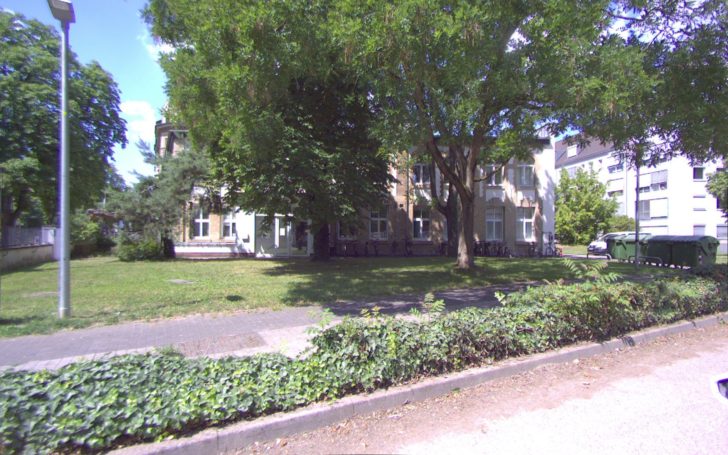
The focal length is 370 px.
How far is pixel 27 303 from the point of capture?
651 centimetres

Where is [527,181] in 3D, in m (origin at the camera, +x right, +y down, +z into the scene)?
(11.20, -3.26, 25.92)

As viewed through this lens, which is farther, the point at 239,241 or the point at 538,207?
the point at 538,207

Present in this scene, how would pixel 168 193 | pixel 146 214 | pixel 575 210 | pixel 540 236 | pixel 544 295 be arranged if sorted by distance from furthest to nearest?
pixel 575 210, pixel 540 236, pixel 146 214, pixel 168 193, pixel 544 295

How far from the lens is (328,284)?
29.5 ft

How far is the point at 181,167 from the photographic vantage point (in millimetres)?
17059

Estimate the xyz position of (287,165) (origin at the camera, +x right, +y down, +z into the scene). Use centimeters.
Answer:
(-240, -187, 1126)

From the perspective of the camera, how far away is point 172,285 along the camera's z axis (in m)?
8.88

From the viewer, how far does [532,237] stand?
2548 cm

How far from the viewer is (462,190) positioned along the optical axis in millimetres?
12012

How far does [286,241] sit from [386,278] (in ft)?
45.6

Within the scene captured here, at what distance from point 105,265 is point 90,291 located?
25.7 ft

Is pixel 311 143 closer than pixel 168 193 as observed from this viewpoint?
Yes

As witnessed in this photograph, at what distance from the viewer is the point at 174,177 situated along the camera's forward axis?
17413mm

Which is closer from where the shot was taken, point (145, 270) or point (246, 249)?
point (145, 270)

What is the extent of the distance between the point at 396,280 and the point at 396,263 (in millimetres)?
4513

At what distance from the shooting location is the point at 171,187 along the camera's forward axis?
664 inches

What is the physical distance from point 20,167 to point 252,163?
21.1m

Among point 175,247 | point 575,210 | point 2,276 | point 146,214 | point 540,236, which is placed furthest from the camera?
point 575,210

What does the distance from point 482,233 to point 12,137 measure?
29052 mm

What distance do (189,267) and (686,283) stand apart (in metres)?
14.0

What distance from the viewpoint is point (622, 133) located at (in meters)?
6.32

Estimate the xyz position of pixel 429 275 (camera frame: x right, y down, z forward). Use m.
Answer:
(1.75, 1.24, 10.53)
